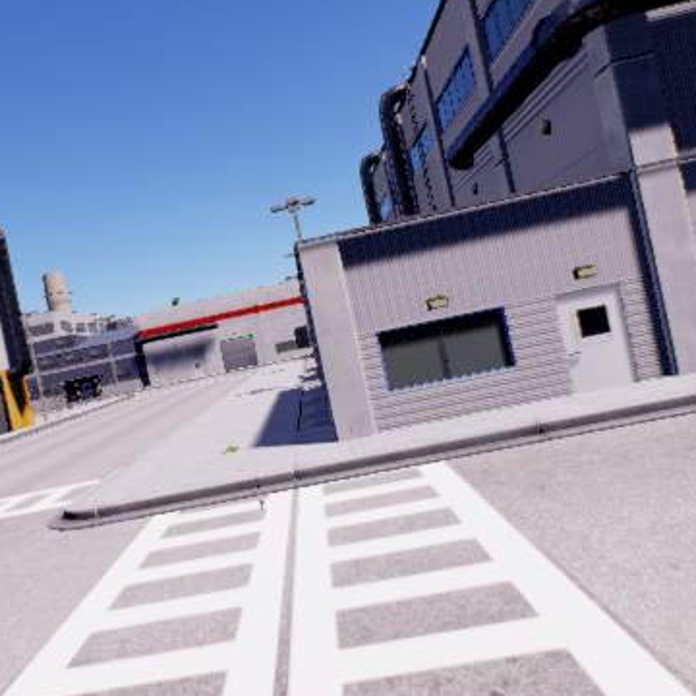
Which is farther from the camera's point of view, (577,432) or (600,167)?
(600,167)

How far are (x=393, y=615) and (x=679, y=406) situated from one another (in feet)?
30.2

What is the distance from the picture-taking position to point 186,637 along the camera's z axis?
21.6 feet

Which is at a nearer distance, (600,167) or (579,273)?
(579,273)

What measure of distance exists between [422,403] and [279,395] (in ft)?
54.5

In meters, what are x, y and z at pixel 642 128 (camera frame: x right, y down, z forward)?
(6.65, -5.08, 15.48)

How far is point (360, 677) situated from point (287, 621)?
4.79ft

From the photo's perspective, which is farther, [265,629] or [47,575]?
[47,575]

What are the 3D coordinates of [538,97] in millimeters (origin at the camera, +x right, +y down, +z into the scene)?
(5629, -7662, 19963)

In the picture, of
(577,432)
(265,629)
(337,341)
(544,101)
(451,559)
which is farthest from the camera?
(544,101)

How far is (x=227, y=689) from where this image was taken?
5465mm

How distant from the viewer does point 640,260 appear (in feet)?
51.7

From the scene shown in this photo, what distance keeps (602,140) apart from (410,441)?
953 cm

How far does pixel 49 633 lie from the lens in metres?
7.21

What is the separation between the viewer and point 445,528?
8.71m

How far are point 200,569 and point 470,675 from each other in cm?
464

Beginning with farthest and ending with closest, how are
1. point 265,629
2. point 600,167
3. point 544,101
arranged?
point 544,101 → point 600,167 → point 265,629

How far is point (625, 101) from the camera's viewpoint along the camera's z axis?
15.4m

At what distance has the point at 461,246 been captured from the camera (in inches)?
608

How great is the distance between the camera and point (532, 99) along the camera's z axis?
20397 millimetres

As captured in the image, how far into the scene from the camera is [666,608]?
5867 millimetres

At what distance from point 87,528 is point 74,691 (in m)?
6.80

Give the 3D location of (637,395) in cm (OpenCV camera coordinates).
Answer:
(599, 100, 1425)
